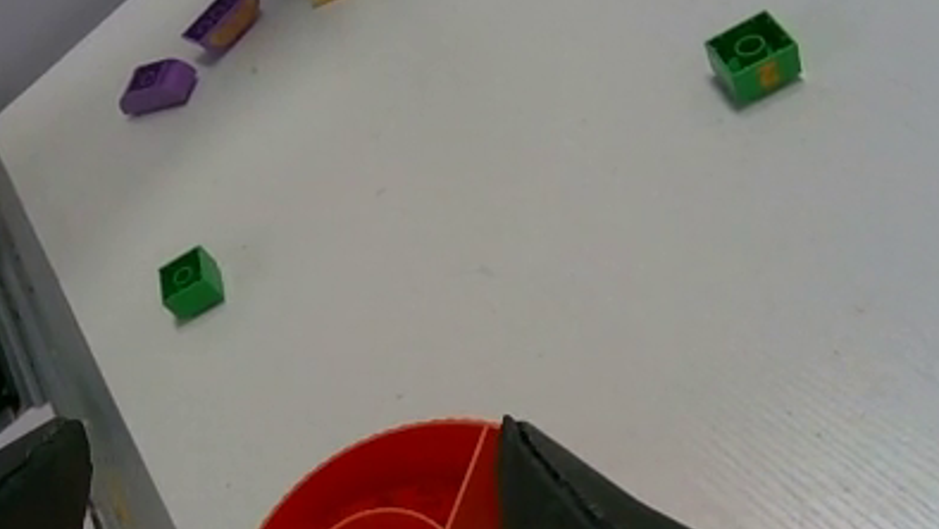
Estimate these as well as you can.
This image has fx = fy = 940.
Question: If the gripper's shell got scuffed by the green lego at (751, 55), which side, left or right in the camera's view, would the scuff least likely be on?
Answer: left

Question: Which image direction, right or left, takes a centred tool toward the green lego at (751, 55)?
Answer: right

